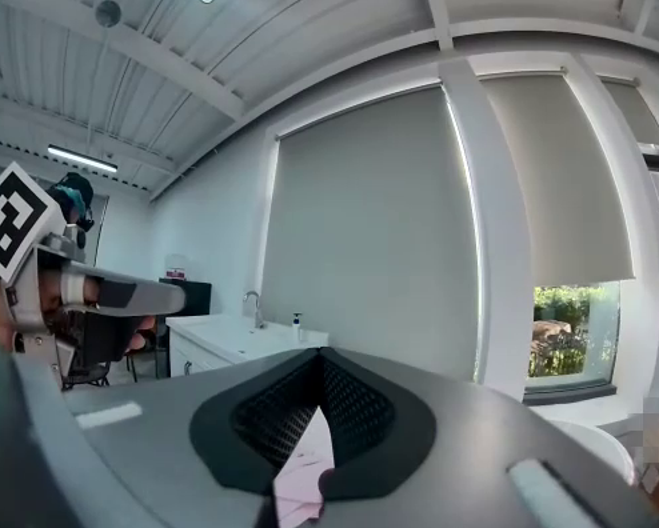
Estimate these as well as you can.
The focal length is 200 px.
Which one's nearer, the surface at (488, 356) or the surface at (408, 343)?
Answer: The surface at (488, 356) is closer to the camera.
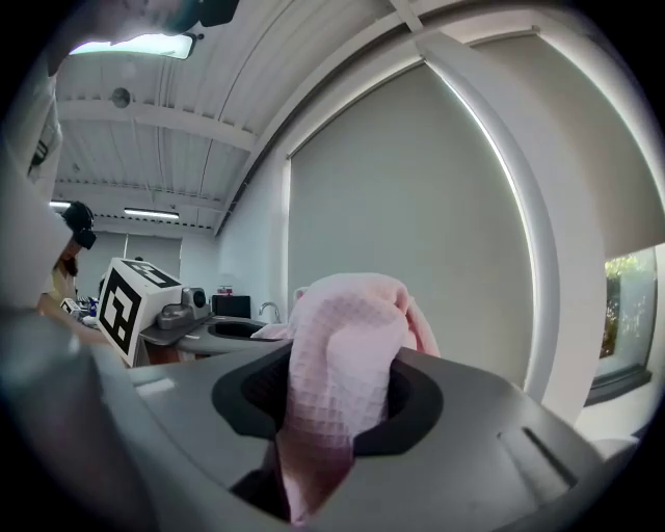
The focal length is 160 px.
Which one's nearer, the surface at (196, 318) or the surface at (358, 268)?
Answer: The surface at (196, 318) is closer to the camera.
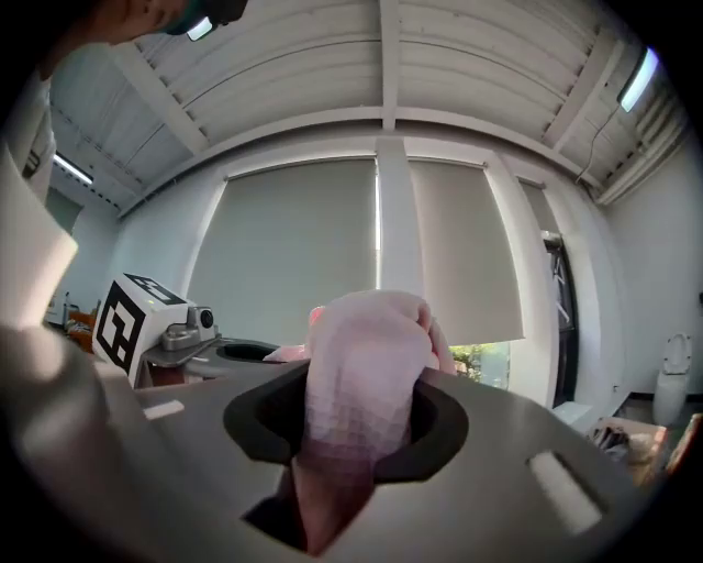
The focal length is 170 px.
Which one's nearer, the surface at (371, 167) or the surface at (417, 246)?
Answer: The surface at (417, 246) is closer to the camera.
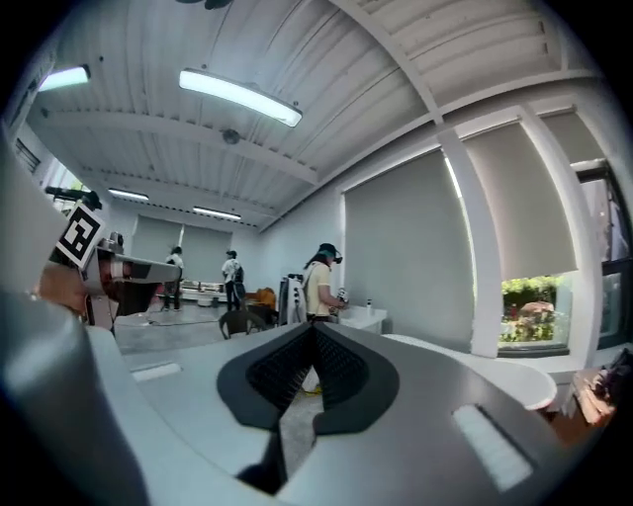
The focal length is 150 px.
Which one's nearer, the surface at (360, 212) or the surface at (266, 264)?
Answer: The surface at (360, 212) is closer to the camera.
